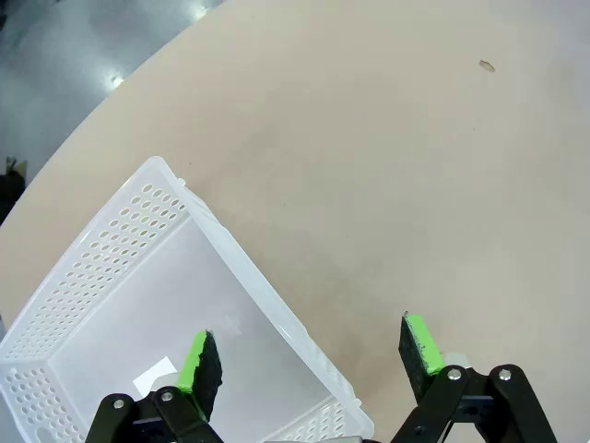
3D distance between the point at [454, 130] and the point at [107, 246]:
286 millimetres
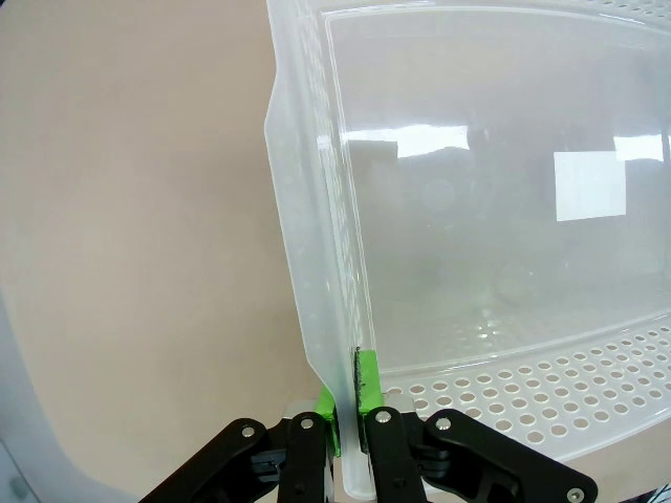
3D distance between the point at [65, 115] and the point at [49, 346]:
223 millimetres
